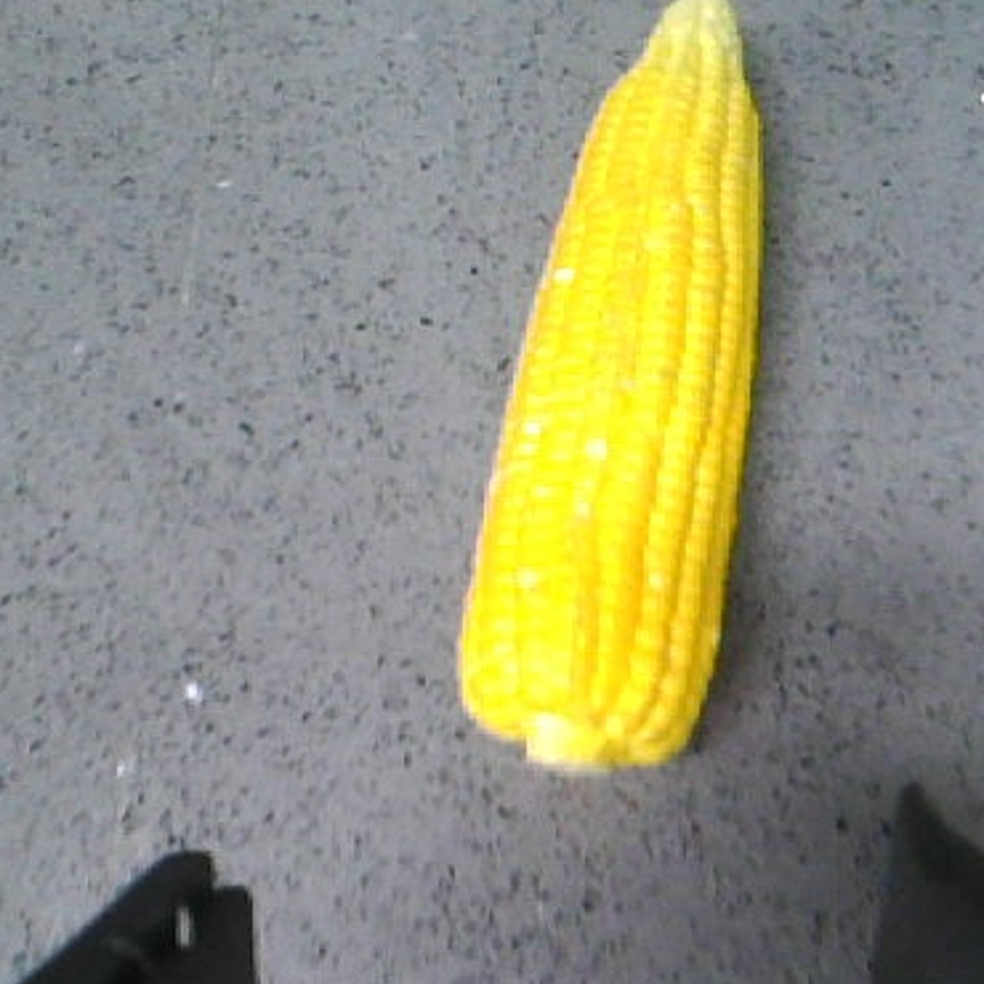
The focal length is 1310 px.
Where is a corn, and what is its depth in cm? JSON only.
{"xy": [610, 509], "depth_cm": 25.3}
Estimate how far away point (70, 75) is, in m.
0.343
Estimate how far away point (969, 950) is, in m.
0.093
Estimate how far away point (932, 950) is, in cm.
10.1
